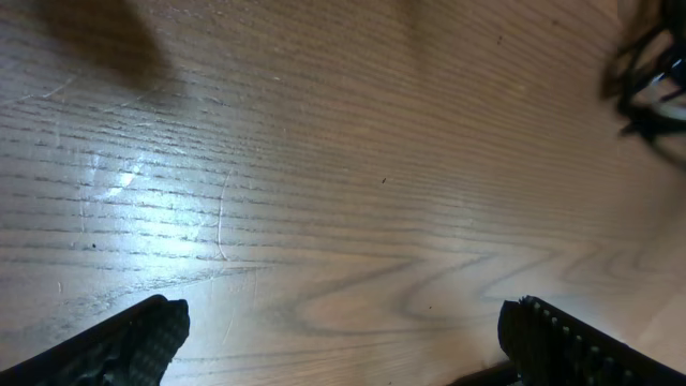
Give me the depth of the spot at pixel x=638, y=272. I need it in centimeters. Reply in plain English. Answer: The spot at pixel x=638, y=272 is at a depth of 52.9 cm.
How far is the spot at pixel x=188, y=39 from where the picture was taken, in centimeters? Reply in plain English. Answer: The estimated depth of the spot at pixel x=188, y=39 from the camera is 11.9 cm.
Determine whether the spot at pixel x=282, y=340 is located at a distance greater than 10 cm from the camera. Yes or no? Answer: yes
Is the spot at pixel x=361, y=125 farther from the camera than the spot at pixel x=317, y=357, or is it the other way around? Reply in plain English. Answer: When the spot at pixel x=361, y=125 and the spot at pixel x=317, y=357 are compared by camera distance, the farther is the spot at pixel x=317, y=357.
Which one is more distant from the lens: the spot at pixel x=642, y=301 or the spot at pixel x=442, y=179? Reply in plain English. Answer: From the camera's viewpoint, the farther of the spot at pixel x=642, y=301 and the spot at pixel x=442, y=179 is the spot at pixel x=642, y=301.
